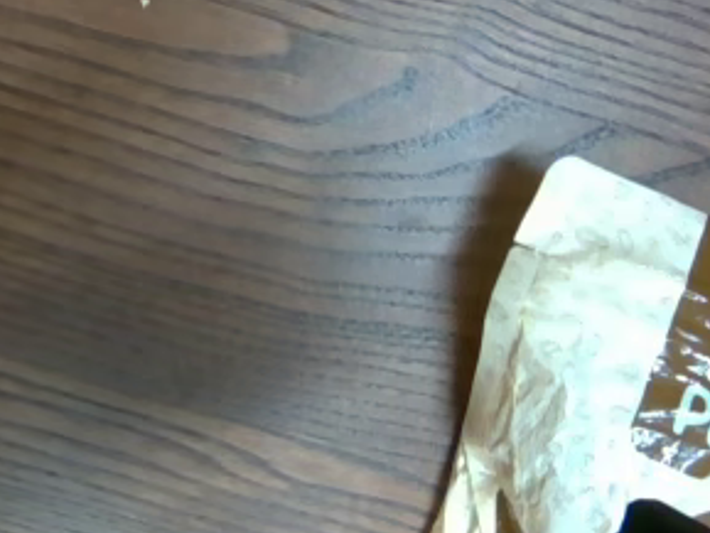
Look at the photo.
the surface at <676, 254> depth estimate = 0.223 m
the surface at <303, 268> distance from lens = 0.249 m
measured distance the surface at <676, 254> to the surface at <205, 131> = 0.134 m
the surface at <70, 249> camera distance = 0.238 m
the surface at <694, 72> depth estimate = 0.257 m
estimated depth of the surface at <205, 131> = 0.238 m
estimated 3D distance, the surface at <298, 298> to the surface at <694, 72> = 0.137 m
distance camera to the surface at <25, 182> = 0.233 m
